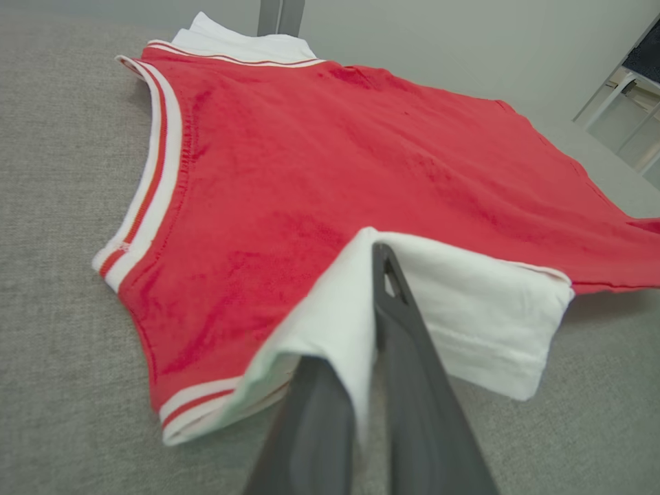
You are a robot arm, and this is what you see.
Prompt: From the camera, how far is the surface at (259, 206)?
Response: about 18.9 centimetres

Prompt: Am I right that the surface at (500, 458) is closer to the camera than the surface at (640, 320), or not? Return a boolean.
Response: true

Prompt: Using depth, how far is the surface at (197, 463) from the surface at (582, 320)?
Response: about 23.9 centimetres

